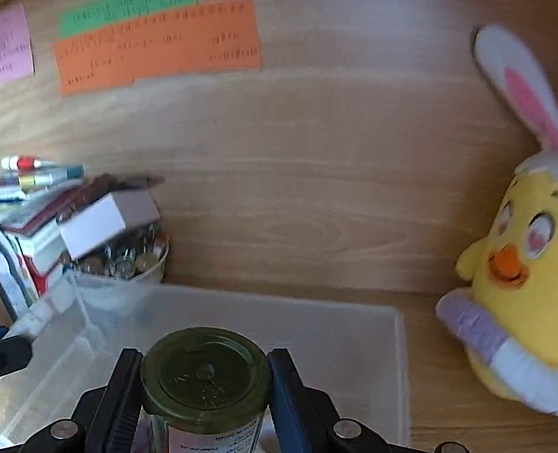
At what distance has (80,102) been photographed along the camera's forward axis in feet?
1.048

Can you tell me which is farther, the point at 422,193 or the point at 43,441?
the point at 422,193

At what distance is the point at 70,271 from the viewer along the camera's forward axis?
0.261 m

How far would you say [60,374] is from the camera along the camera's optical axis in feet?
0.784

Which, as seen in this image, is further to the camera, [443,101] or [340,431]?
[443,101]

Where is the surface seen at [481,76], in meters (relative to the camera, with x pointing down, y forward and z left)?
(-0.127, 0.256, -0.175)

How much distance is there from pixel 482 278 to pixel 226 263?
0.247 metres

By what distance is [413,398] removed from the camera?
0.243 meters

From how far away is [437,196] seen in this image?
0.312 metres

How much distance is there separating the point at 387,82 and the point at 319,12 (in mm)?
77

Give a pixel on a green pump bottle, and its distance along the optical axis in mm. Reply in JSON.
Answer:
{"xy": [206, 393], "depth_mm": 94}

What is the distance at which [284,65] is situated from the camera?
28.4 centimetres

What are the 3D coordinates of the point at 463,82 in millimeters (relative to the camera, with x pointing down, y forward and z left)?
(-121, 263, -159)

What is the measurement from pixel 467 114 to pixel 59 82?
38.6 cm

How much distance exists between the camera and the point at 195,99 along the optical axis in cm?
30.7

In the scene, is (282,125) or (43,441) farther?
(282,125)

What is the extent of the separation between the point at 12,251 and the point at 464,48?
0.434 metres

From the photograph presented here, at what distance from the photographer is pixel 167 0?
0.871 ft
